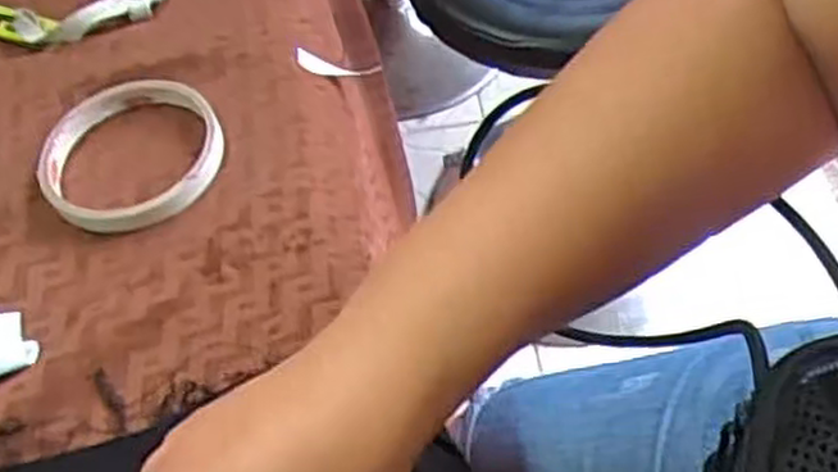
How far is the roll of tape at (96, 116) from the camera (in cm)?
43.2
